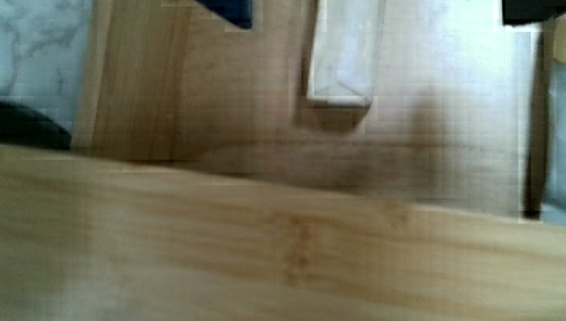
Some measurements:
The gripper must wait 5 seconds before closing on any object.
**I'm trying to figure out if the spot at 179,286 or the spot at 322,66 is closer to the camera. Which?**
The spot at 179,286.

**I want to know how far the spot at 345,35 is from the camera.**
22.8 cm.

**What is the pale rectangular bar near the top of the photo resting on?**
It is resting on a brown wooden-looking surface.

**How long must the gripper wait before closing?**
It must wait 5 seconds before closing.

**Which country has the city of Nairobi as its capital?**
Kenya

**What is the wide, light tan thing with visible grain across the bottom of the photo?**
It looks like a piece of light wood, such as a board or panel.

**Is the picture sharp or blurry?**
The picture is blurry, with little fine detail visible.

